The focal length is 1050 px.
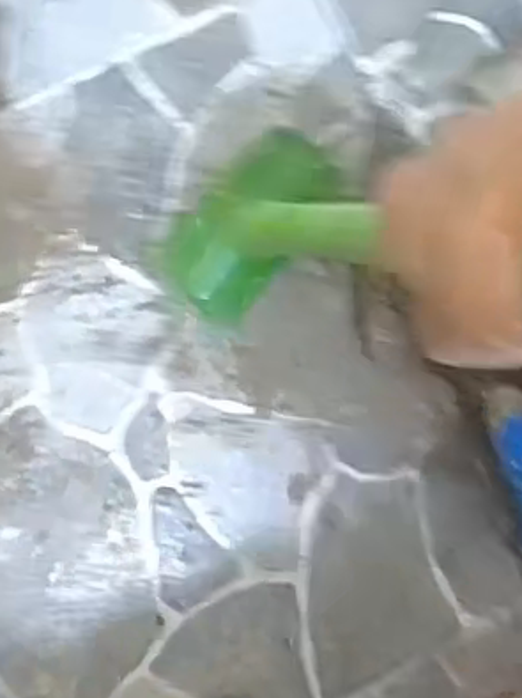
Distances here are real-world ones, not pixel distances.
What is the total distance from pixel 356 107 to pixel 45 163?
19.1cm

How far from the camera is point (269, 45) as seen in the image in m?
0.640

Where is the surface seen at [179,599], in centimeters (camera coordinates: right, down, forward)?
(-4.7, 14.3, 59.1)

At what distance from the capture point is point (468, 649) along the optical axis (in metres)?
0.619

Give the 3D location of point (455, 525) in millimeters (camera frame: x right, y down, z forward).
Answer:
(114, 105, 630)

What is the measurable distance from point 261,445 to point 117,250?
5.57 inches

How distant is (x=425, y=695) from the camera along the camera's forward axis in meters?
0.611

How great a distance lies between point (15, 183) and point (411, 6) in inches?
10.44

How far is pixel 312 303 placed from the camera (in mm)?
614

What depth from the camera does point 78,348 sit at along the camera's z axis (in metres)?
0.595

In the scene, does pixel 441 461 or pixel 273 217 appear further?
pixel 441 461

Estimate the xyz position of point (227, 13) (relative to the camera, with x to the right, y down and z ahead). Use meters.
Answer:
(-0.021, -0.199, 0.630)

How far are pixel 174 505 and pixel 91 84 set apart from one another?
0.252m

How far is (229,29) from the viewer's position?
63.3 cm

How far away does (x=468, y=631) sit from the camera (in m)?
0.621

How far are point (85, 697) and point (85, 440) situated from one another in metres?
0.144

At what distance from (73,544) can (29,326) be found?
12.7 centimetres

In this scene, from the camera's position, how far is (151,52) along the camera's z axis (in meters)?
0.624

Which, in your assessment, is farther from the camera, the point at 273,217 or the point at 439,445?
the point at 439,445

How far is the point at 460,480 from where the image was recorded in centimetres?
63.3

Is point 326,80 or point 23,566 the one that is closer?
point 23,566
